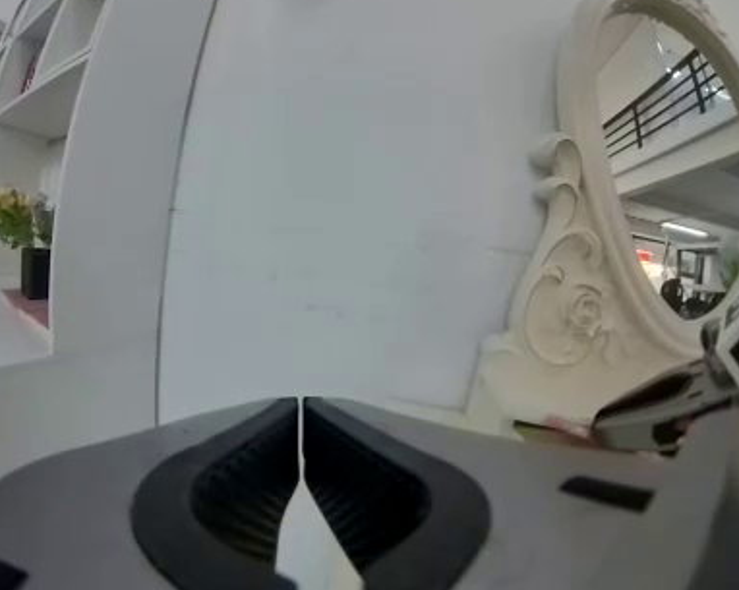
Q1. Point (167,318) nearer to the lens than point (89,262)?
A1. No

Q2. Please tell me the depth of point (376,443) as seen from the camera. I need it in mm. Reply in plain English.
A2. Point (376,443) lies at roughly 80 mm from the camera.

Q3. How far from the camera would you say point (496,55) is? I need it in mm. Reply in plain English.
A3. Measured from the camera, point (496,55) is 393 mm away.

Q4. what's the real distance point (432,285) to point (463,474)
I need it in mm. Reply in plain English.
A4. The distance from point (432,285) to point (463,474) is 400 mm.

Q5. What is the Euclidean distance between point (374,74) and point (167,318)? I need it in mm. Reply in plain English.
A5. In the real scene, point (374,74) and point (167,318) are separated by 634 mm, point to point.

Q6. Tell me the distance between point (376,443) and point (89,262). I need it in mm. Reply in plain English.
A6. The distance of point (376,443) from point (89,262) is about 522 mm.

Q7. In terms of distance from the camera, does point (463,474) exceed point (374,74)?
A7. No

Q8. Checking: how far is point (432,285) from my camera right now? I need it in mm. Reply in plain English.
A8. Point (432,285) lies at roughly 456 mm from the camera.

